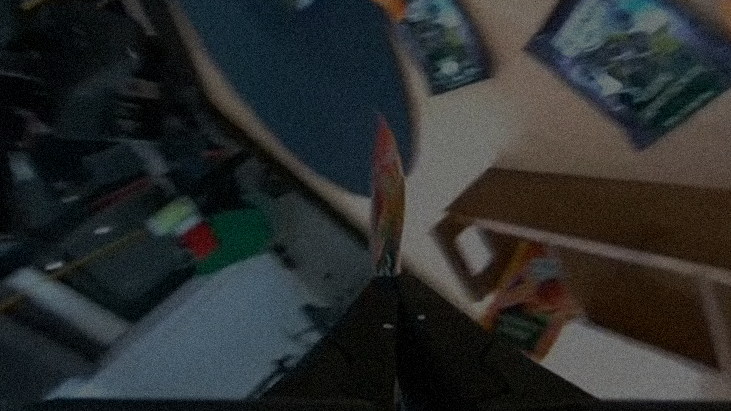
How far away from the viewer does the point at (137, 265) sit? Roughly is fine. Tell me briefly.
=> Looks like 13ft.
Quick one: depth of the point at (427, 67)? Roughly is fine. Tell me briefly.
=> 1ft or so.
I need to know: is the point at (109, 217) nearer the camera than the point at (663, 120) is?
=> Nope
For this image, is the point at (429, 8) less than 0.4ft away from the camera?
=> Nope
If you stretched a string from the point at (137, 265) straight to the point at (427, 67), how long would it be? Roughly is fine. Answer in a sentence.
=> They're about 13ft apart.
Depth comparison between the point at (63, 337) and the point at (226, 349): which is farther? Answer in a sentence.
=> It's the point at (226, 349).
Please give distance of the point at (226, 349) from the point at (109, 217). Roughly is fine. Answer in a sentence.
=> My estimate is 5ft.
